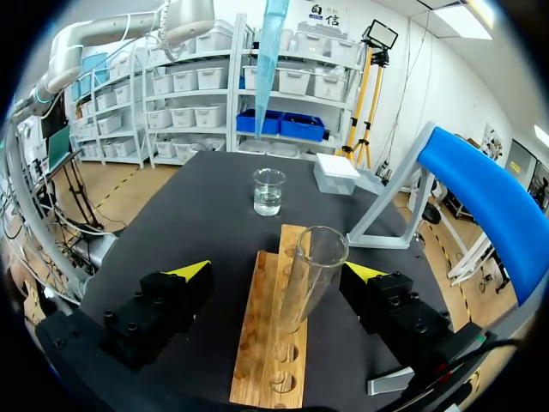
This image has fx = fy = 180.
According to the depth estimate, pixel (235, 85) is 1430 millimeters from the camera.
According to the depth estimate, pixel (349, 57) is 1172 millimeters from the camera.
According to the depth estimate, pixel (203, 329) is 183 millimeters from the camera.
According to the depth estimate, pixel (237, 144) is 1844 millimeters from the camera.
